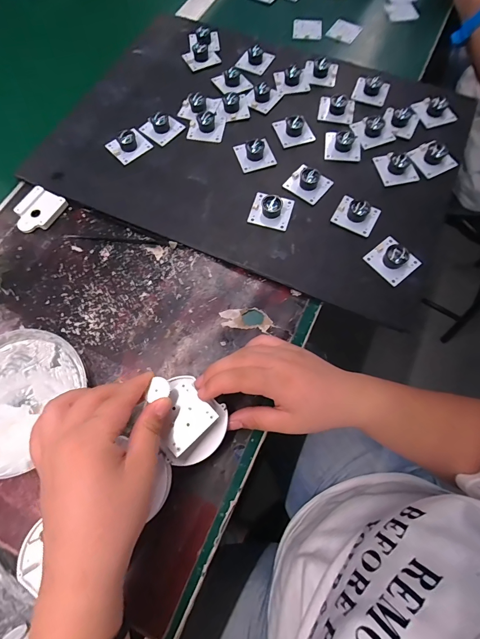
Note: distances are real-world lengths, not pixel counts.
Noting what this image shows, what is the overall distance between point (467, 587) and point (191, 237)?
0.35 metres

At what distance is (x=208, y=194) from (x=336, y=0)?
446mm

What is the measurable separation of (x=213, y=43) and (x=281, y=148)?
0.22 m

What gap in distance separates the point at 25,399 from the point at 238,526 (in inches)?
23.90

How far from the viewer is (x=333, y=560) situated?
1.042ft

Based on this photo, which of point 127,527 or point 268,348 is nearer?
point 127,527

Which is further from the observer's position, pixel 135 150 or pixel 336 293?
pixel 135 150

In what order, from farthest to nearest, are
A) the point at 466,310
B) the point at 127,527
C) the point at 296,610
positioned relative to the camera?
the point at 466,310 > the point at 296,610 > the point at 127,527

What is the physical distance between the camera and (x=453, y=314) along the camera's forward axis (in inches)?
37.82

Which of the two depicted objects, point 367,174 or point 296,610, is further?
point 367,174

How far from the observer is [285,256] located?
13.27 inches

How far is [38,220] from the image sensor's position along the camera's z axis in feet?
1.19

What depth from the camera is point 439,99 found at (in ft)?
1.31

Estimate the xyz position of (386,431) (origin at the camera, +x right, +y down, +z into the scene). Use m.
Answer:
(0.132, 0.101, 0.283)

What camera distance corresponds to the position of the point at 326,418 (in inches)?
9.95

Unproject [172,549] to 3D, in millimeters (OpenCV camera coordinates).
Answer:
(-55, 189, 258)

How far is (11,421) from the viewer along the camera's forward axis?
27.1 cm

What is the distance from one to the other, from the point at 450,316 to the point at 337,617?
97.3cm

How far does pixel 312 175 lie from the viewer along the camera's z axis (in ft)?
1.17

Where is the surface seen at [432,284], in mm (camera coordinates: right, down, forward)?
(577, -104, 945)

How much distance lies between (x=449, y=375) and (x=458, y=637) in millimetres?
1149

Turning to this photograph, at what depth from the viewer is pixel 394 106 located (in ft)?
1.33

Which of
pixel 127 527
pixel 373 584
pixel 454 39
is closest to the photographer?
pixel 127 527
